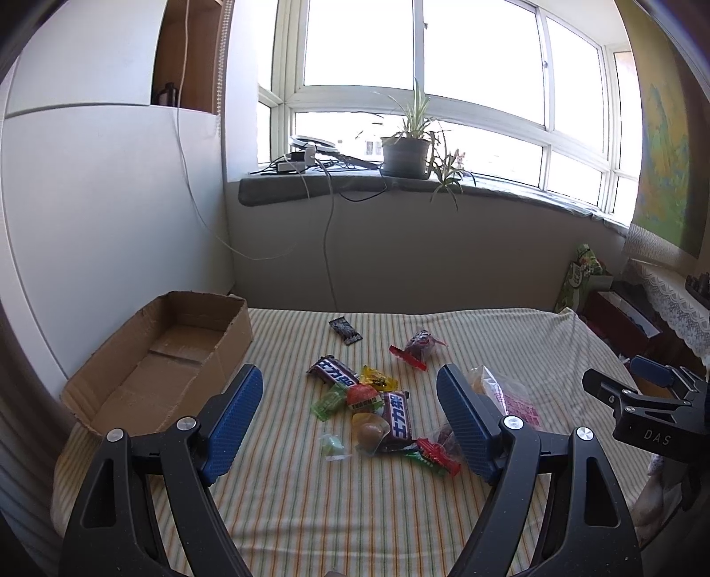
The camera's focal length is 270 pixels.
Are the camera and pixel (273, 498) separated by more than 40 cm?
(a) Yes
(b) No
b

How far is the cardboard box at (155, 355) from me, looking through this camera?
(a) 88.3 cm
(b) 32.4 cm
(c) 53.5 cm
b

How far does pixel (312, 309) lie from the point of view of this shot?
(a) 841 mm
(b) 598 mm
a

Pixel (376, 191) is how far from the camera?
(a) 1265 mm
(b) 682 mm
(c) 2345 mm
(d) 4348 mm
b

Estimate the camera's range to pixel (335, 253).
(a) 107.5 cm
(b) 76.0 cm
b

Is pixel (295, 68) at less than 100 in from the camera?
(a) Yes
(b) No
a

